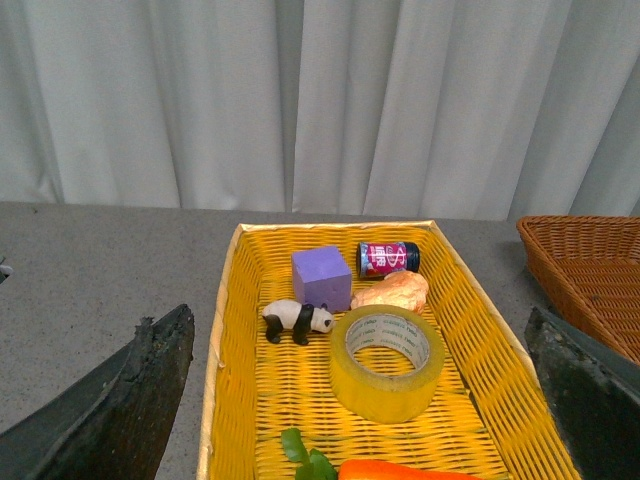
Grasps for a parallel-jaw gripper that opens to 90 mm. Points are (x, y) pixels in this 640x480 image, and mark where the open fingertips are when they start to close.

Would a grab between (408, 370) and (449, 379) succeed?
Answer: Yes

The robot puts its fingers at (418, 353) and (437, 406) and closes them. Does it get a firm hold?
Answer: No

